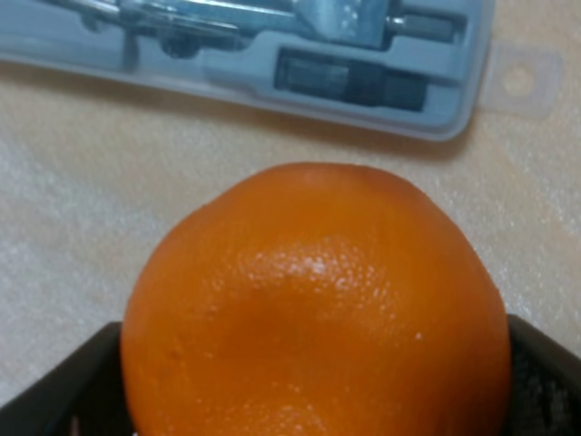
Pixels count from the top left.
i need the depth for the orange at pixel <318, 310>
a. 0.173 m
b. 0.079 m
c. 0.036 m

b

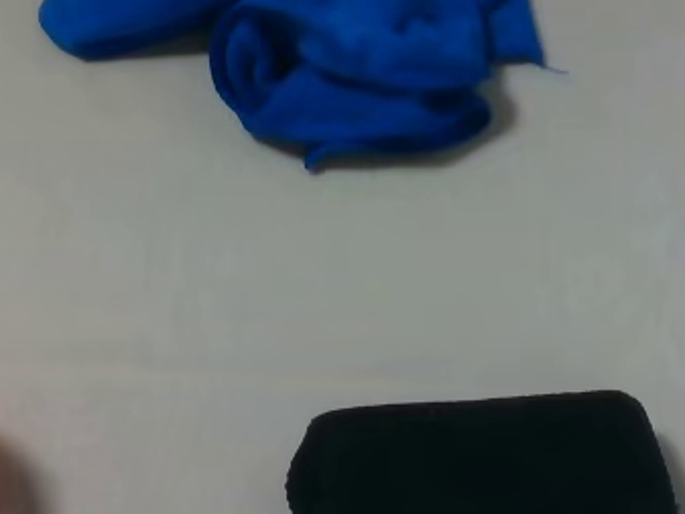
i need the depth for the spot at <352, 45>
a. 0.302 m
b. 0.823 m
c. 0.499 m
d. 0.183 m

c

